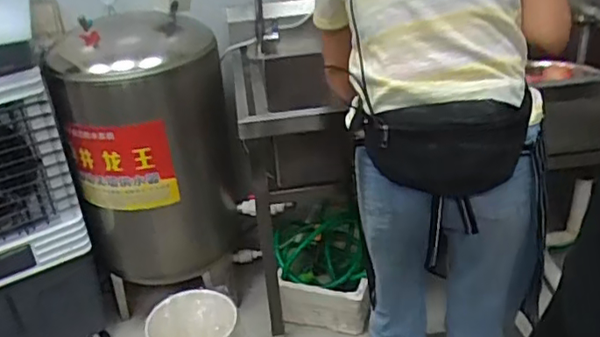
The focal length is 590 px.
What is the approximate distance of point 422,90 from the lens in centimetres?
94.9

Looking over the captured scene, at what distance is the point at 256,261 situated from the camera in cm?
196.1

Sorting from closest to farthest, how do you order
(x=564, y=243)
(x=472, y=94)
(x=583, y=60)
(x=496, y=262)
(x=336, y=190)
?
(x=472, y=94), (x=496, y=262), (x=336, y=190), (x=583, y=60), (x=564, y=243)

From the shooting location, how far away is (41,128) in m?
1.412

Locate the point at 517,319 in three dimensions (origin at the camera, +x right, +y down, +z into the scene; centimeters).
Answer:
(46.1, 32.2, 126.7)

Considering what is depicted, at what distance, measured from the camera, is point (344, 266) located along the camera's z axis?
6.326 feet

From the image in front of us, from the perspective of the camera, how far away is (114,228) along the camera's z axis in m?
1.628

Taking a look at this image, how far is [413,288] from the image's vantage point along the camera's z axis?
1237 mm

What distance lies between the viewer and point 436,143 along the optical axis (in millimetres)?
906

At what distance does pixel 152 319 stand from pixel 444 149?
0.919 m

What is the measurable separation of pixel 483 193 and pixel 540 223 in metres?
0.199

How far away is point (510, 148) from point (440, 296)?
0.700 metres

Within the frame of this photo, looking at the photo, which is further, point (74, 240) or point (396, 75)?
point (74, 240)

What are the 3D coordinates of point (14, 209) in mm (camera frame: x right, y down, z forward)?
(-724, 104, 1482)

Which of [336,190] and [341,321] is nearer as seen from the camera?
[336,190]

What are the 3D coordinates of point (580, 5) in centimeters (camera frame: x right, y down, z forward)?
(75.5, -43.9, 161.0)

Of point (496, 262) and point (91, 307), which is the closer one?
point (496, 262)

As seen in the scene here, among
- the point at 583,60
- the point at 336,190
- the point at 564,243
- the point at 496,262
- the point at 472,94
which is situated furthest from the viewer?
the point at 564,243

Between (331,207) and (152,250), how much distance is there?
0.556 m

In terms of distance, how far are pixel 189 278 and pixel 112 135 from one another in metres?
0.579

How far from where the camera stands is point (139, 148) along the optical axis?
146.5cm

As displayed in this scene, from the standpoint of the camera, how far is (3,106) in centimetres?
137.4

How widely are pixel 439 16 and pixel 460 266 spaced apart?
1.567 feet
